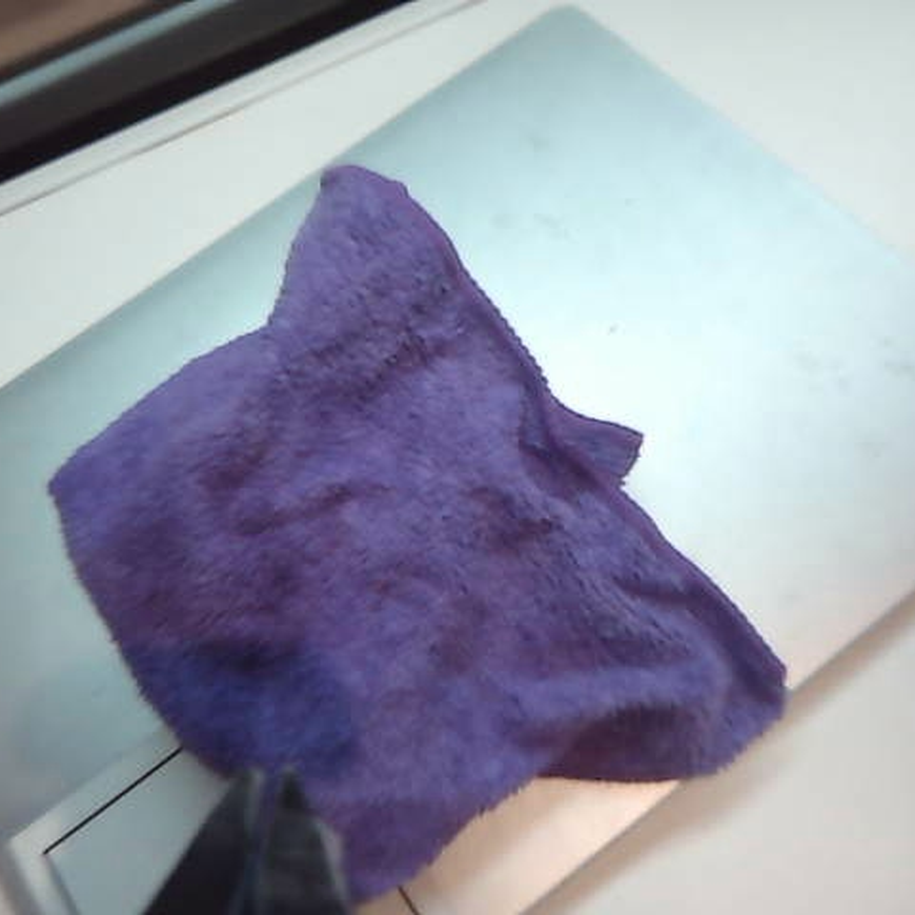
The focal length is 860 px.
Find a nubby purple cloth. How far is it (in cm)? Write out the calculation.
Location: (370, 567)
Edges: (193, 360), (589, 778)
Apparent size = sqrt((589 - 193)**2 + (778 - 360)**2) = 576 px
True size ~ 15.3 cm
Depth = focal length * true size / apparent size = 860 * 15.3 / 576 = 22.8 cm
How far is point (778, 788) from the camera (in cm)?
23.9
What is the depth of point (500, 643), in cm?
21.2
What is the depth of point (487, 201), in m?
0.303
